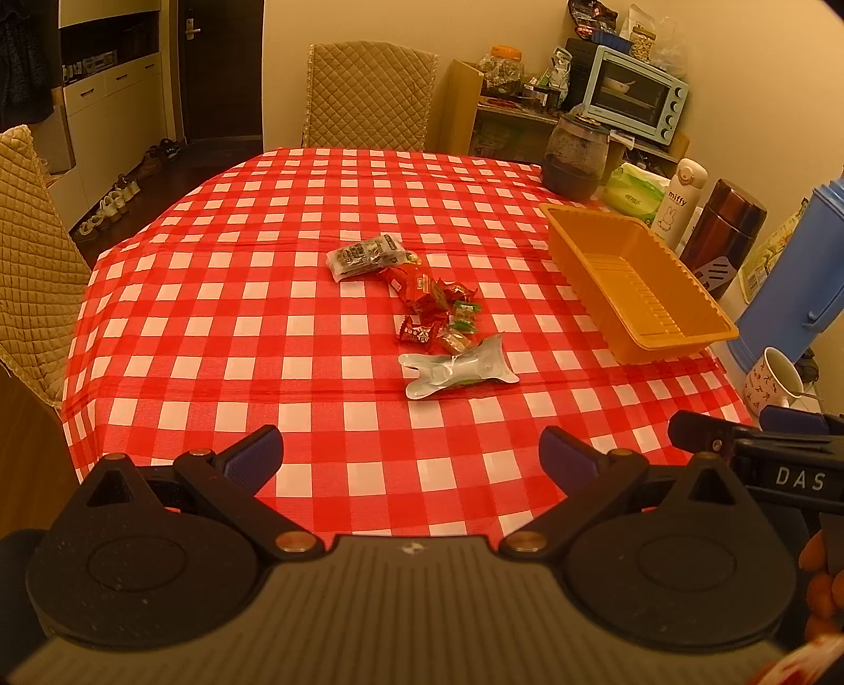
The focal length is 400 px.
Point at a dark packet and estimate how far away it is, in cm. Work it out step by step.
Location: (364, 256)
Opposite edges: (328, 266), (402, 246)
Size in the image = √((402 − 328)² + (266 − 246)²) = 77 px
True size ≈ 8.8 cm
Distance = focal length × true size / size in the image = 400 × 8.8 / 77 = 45.7 cm
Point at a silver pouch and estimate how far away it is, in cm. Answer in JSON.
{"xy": [457, 368], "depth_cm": 34.5}
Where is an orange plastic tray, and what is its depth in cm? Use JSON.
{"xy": [680, 295], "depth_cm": 47.1}
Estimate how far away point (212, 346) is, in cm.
35.3
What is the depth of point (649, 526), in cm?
5.7
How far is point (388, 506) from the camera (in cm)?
27.2
